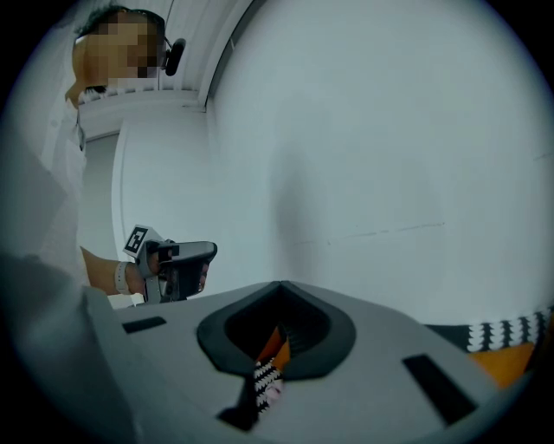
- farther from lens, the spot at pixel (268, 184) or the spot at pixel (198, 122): spot at pixel (198, 122)
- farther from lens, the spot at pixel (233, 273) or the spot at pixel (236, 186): spot at pixel (233, 273)
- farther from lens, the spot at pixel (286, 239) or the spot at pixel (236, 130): spot at pixel (236, 130)
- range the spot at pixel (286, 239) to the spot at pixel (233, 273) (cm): 79.2
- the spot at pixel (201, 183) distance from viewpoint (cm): 111.6
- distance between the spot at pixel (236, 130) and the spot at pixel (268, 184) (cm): 53.0
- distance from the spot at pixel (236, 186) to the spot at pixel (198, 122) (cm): 108.6
